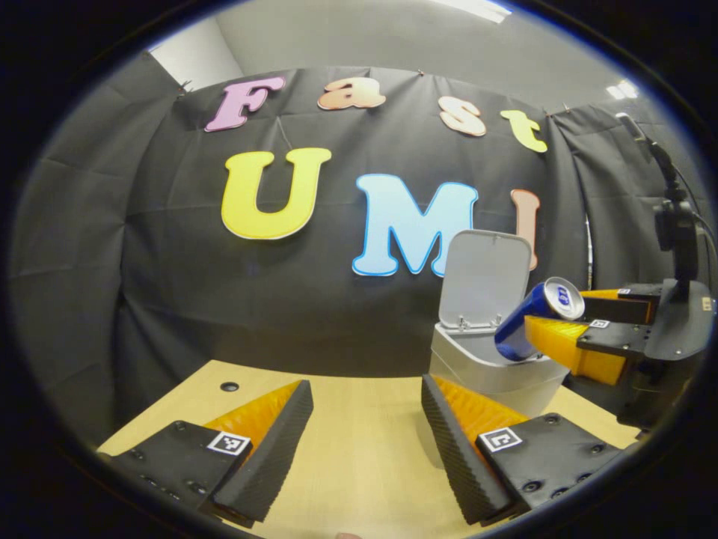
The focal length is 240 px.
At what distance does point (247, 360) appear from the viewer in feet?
2.34

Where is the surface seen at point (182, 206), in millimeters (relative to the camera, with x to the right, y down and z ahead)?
(-648, -270, 681)

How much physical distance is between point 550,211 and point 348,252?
36.18 inches

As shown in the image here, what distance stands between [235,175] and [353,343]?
751 mm

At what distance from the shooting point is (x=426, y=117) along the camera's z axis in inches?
28.84

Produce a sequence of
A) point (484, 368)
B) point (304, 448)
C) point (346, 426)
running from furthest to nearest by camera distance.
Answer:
point (346, 426)
point (304, 448)
point (484, 368)

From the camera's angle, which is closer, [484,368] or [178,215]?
[484,368]

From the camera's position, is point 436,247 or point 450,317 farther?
point 436,247

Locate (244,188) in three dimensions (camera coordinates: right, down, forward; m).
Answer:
(-0.378, -0.306, 0.687)

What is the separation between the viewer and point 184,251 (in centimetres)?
68.5

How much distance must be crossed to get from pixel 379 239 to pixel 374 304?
226mm

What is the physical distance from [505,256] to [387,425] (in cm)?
54.7

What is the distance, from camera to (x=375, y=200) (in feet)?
2.29

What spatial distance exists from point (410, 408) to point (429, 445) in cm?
17.6

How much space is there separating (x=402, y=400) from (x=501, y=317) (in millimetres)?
401

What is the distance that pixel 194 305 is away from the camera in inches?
27.28

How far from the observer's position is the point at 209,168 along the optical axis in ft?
2.27

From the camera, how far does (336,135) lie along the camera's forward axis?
2.331 feet

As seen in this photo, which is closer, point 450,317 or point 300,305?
point 450,317

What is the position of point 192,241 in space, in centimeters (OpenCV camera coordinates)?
(-58.0, -11.6, 68.7)

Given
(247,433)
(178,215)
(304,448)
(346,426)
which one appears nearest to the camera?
(247,433)

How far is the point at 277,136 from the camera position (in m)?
0.71

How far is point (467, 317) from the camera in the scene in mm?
468
